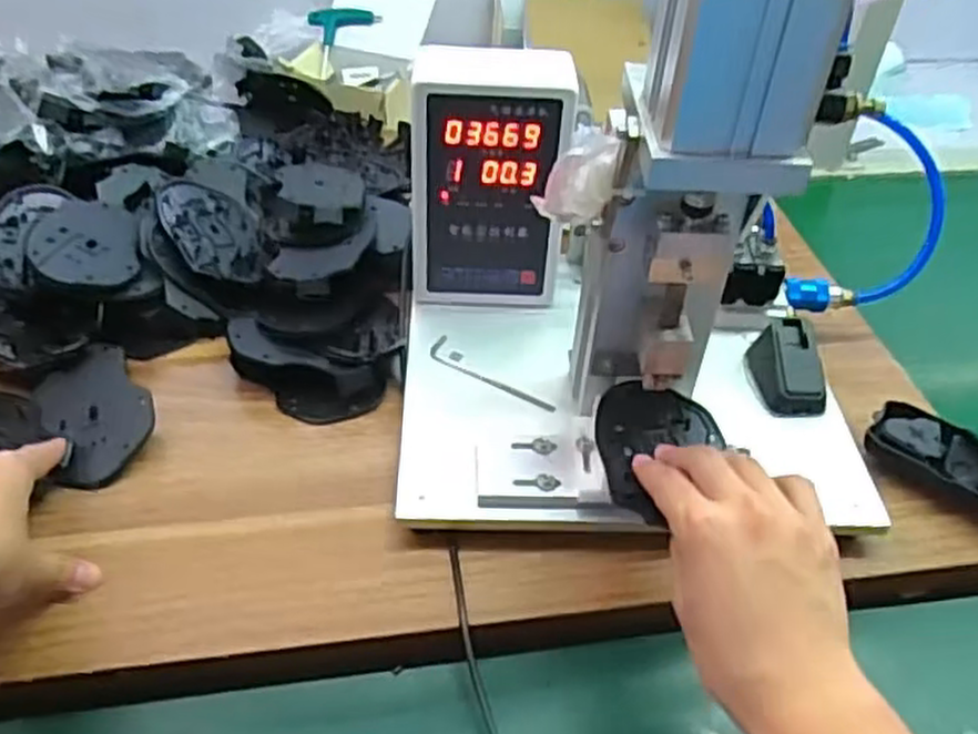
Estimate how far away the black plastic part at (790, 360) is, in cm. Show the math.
Endpoints: (785, 317), (785, 416)
Actual size ≈ 6.8 cm
Apparent size = 416 - 317 = 99 px
Focal length ≈ 860 px
Depth = focal length * actual size / apparent size = 860 * 6.8 / 99 = 59.1 cm
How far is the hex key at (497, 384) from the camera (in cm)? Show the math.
Endpoints: (437, 338), (551, 412)
Actual size ≈ 9.5 cm
Apparent size = sqrt((551 - 437)^2 + (412 - 338)^2) = 136 px
Depth = focal length * actual size / apparent size = 860 * 9.5 / 136 = 60.1 cm
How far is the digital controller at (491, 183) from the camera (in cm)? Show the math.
Endpoints: (496, 47), (489, 305)
Actual size ≈ 18.5 cm
Apparent size = sqrt((496 - 489)^2 + (305 - 47)^2) = 258 px
Depth = focal length * actual size / apparent size = 860 * 18.5 / 258 = 61.7 cm
